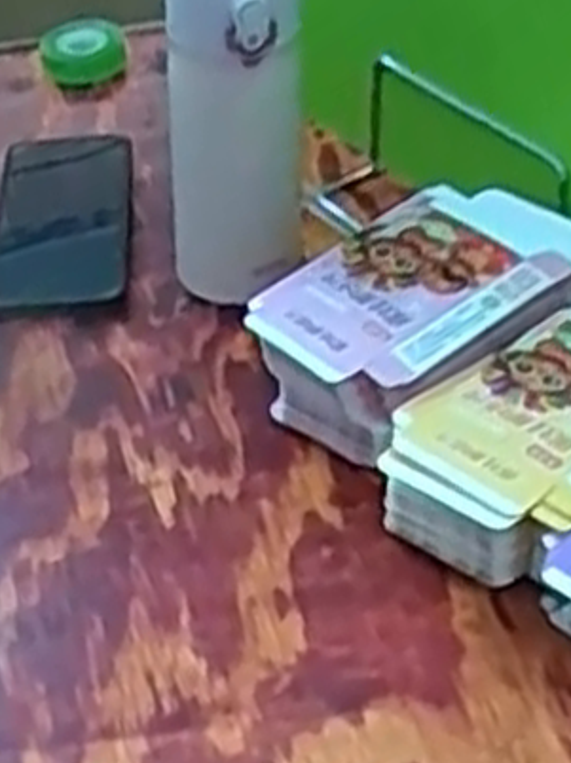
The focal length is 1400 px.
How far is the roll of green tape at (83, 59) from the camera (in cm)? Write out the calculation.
Edges: (39, 55), (128, 55)
Physical size ≈ 6.1 cm
Size in pixels = 128 - 39 = 89 px
Distance from the camera = focal length × physical size / size in pixels = 1400 × 6.1 / 89 = 96.0 cm
